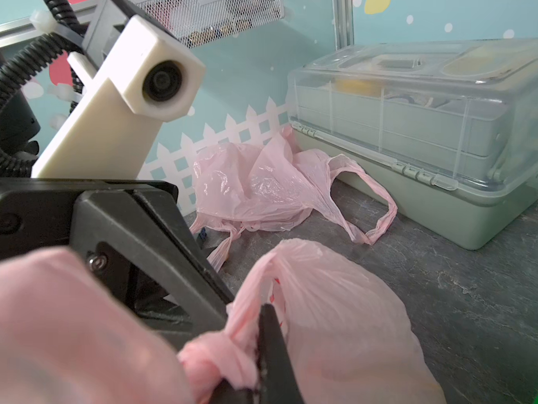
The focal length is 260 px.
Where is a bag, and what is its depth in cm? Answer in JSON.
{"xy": [259, 187], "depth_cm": 54.5}
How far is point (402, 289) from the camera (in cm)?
35.6
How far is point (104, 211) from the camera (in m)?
0.107
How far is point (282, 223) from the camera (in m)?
0.502
